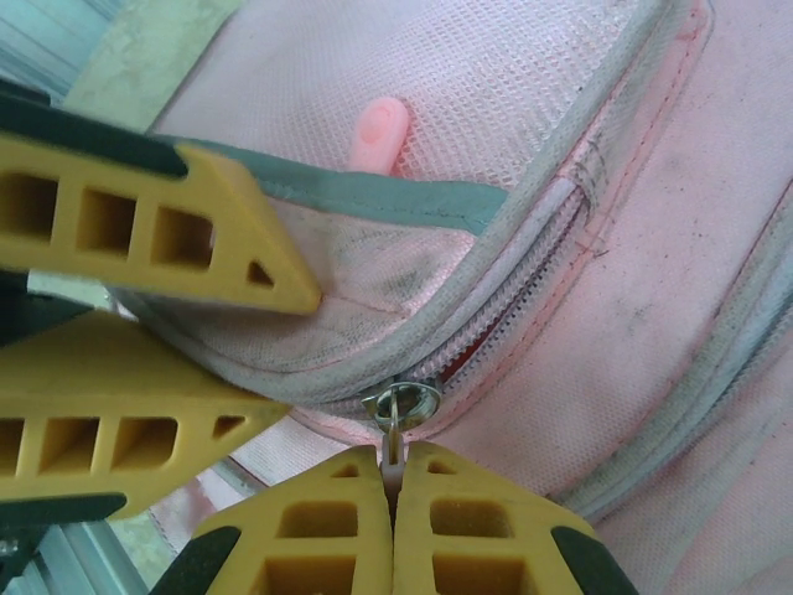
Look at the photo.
<question>Please estimate the fingertips' distance from the metal zip slider located at [403, 399]. Report lengths in centimeters. Number only.</question>
<answer>1.9</answer>
